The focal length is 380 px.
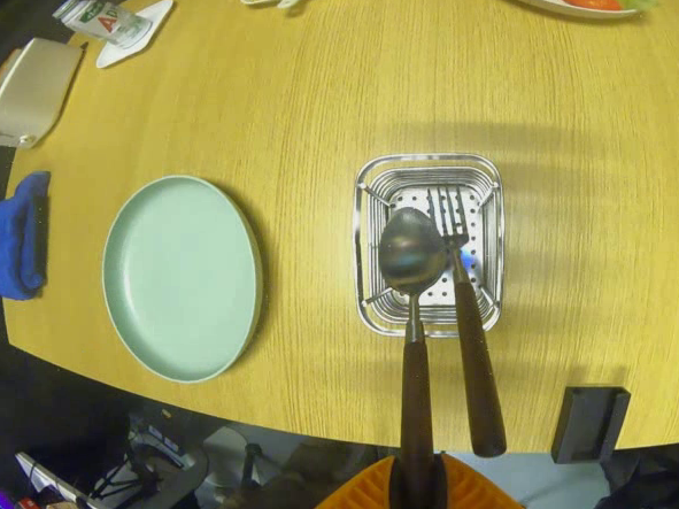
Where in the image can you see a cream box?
(26, 92)

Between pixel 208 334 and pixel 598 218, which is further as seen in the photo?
pixel 208 334

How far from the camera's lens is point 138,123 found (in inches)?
15.59

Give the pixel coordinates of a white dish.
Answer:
[156, 15]

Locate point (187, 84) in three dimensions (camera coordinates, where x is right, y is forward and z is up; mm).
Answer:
(-185, 373, 232)

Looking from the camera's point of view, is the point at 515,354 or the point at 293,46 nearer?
the point at 515,354

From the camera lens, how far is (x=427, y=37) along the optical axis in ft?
0.943

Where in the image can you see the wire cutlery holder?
(484, 286)

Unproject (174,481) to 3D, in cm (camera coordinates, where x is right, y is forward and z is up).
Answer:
(-72.9, 114.4, -97.9)

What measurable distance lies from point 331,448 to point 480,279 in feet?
2.766

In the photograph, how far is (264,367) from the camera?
32.6 centimetres

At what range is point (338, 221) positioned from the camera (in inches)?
11.98

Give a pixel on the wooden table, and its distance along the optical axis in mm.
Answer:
(584,184), 240 mm

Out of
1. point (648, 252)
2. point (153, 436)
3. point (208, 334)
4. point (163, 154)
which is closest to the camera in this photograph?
point (648, 252)

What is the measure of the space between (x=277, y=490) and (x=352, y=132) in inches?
30.24

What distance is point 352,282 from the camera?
299 millimetres

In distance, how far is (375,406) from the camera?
0.957 ft

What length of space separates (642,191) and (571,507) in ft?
4.342

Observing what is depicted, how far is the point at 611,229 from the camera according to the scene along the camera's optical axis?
0.758 feet

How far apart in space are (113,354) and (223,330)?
199mm

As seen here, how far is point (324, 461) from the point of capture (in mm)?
797
